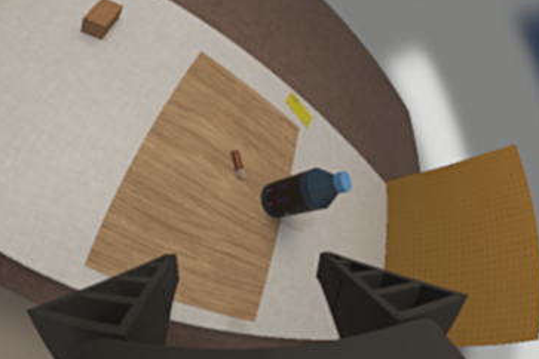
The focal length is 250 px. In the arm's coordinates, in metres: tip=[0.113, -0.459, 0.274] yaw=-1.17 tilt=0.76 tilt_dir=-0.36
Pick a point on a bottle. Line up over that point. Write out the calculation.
Bottle: pixel (303, 192)
Spot straight below the gripper: (139, 255)
Error right in the image: about 0.202 m
Error up in the image: about 0.089 m
Image right, in the arm's axes = (cos(yaw), sin(yaw)) = (cos(-1.17), sin(-1.17)) = (0.390, -0.921)
Image up, in the arm's axes = (-sin(yaw), cos(yaw)) = (0.921, 0.390)
Move = error right * image right + error up * image up = 0.202 * (0.390, -0.921) + 0.089 * (0.921, 0.390) = (0.161, -0.151) m
Target = tip + move = (0.113, -0.459) + (0.161, -0.151) = (0.274, -0.610) m
Length of the move = sqrt(0.161^2 + (-0.151)^2) = 0.221 m
Already lined up (within 0.02 m)? 0.221 >= 0.02, so no
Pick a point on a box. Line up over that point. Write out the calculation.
Box: pixel (101, 18)
Spot straight below the gripper: (139, 255)
Error right in the image: about -0.121 m
Error up in the image: about 0.332 m
Image right, in the arm's axes = (cos(yaw), sin(yaw)) = (cos(-1.17), sin(-1.17)) = (0.390, -0.921)
Image up, in the arm's axes = (-sin(yaw), cos(yaw)) = (0.921, 0.390)
Move = error right * image right + error up * image up = -0.121 * (0.390, -0.921) + 0.332 * (0.921, 0.390) = (0.259, 0.241) m
Target = tip + move = (0.113, -0.459) + (0.259, 0.241) = (0.372, -0.218) m
Length of the move = sqrt(0.259^2 + 0.241^2) = 0.354 m
Already lined up (within 0.02 m)? 0.354 >= 0.02, so no
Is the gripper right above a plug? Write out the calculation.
Plug: pixel (238, 163)
Spot straight below the gripper: (139, 255)
Error right in the image: about 0.146 m
Error up in the image: about 0.145 m
Image right, in the arm's axes = (cos(yaw), sin(yaw)) = (cos(-1.17), sin(-1.17)) = (0.390, -0.921)
Image up, in the arm's axes = (-sin(yaw), cos(yaw)) = (0.921, 0.390)
Move = error right * image right + error up * image up = 0.146 * (0.390, -0.921) + 0.145 * (0.921, 0.390) = (0.190, -0.078) m
Target = tip + move = (0.113, -0.459) + (0.190, -0.078) = (0.303, -0.537) m
Length of the move = sqrt(0.190^2 + (-0.078)^2) = 0.205 m
Lined up (within 0.02 m)? 0.205 >= 0.02, so no
